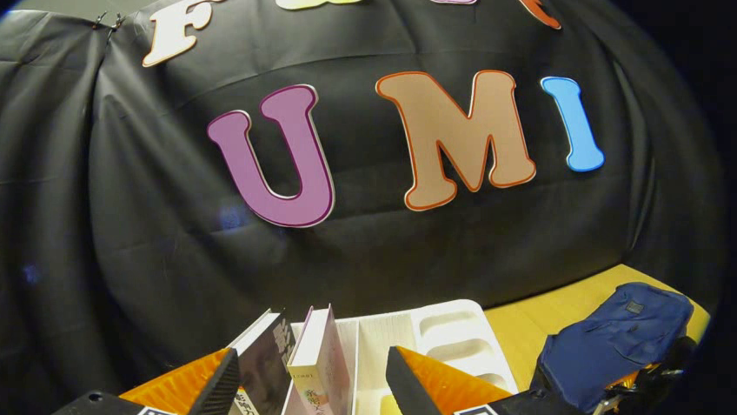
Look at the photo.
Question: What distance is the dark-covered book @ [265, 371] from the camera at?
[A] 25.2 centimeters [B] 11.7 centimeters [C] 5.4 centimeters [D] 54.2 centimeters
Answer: A

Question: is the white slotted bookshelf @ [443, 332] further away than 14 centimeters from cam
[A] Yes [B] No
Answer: A

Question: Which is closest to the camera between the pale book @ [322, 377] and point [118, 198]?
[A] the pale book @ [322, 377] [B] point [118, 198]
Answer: A

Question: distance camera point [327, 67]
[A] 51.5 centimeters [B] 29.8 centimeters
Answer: A

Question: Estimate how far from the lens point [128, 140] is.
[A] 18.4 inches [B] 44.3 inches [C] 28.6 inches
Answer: A

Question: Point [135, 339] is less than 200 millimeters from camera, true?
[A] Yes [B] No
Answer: B

